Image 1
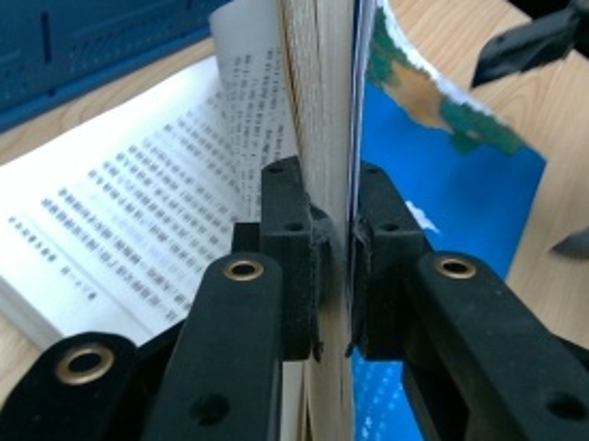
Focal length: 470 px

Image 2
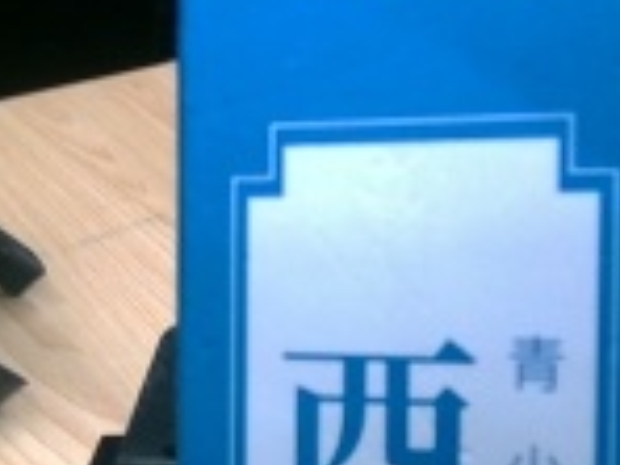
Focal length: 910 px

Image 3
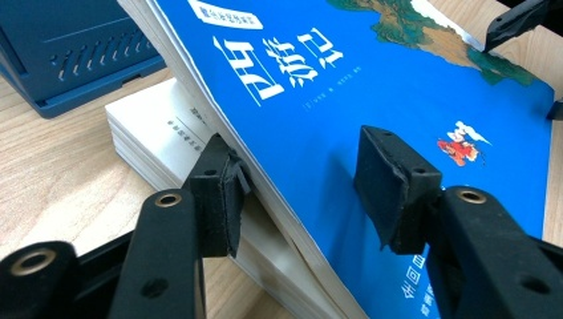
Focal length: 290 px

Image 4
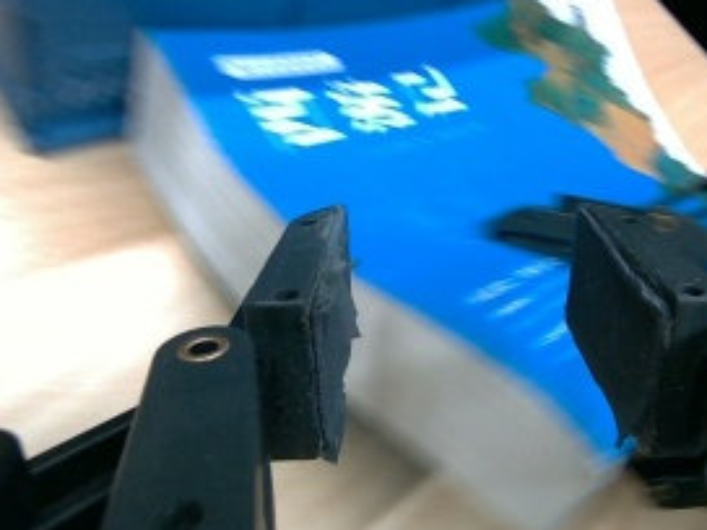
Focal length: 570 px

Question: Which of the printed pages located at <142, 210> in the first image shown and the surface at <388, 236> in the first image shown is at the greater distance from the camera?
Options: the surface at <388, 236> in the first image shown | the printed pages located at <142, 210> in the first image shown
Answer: the printed pages located at <142, 210> in the first image shown

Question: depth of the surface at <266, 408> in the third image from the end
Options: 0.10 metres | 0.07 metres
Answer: 0.07 metres

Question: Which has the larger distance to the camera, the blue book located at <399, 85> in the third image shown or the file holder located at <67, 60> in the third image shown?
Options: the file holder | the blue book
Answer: the blue book

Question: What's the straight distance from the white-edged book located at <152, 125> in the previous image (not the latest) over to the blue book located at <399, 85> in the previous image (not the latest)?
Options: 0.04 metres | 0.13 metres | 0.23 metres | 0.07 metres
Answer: 0.13 metres

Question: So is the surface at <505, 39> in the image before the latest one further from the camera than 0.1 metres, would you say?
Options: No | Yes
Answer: Yes

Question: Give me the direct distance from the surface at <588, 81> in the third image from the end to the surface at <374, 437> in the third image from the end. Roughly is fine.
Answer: 0.03 metres

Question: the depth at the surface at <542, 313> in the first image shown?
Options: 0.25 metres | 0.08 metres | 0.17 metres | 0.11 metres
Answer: 0.25 metres

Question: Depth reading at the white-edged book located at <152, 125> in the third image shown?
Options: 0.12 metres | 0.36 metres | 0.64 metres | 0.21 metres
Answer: 0.12 metres

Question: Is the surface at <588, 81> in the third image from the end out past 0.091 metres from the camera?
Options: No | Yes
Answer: No

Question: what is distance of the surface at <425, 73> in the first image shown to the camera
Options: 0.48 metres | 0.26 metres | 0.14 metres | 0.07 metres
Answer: 0.26 metres

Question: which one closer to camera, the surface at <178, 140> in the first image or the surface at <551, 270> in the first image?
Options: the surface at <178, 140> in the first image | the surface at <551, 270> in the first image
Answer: the surface at <178, 140> in the first image

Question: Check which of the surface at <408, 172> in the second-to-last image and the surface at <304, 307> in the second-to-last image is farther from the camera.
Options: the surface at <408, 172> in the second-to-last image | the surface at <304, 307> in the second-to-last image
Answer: the surface at <304, 307> in the second-to-last image

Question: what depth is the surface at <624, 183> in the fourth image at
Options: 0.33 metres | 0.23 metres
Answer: 0.23 metres

